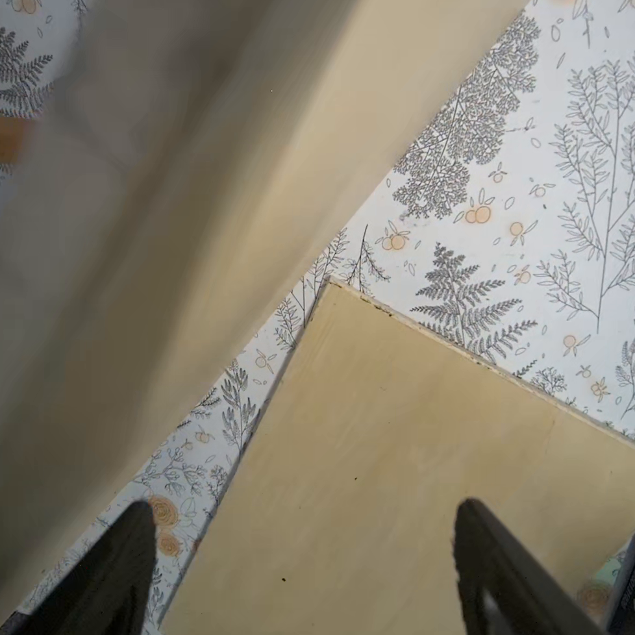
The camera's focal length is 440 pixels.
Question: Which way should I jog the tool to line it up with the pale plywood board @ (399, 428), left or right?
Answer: right

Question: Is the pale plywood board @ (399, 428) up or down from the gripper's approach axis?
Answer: down

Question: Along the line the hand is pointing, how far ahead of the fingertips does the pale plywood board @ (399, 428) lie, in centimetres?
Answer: 20.4

